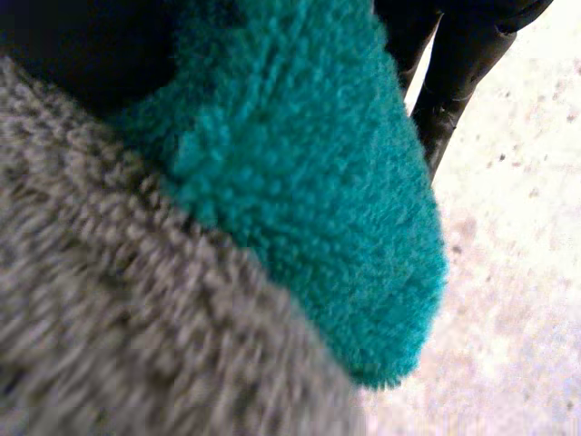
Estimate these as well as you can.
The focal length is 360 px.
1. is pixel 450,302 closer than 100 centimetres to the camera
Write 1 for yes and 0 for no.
1
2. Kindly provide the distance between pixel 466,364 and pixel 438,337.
Approximately 4.6 centimetres.
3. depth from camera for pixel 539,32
It's about 50.6 centimetres away.
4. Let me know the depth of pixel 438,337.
Roughly 45.7 centimetres from the viewpoint.
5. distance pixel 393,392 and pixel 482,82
About 44.2 centimetres, straight-line.
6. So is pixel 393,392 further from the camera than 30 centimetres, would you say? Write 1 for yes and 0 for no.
1
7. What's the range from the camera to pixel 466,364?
The camera is 45.0 centimetres from pixel 466,364.
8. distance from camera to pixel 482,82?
50.4 centimetres.
